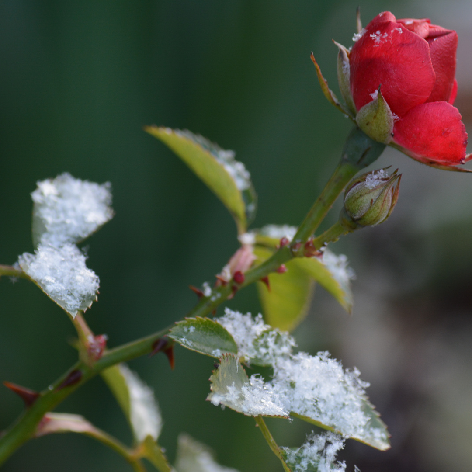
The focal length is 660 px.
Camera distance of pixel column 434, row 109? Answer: 9.2 cm
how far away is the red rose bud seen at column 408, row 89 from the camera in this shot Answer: 9.3 cm
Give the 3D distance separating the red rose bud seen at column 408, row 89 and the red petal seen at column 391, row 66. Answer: 0.4 cm
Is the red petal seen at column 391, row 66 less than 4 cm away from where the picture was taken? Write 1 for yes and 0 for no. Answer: 0
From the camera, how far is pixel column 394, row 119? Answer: 9.6 cm
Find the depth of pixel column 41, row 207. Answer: 11.0 cm
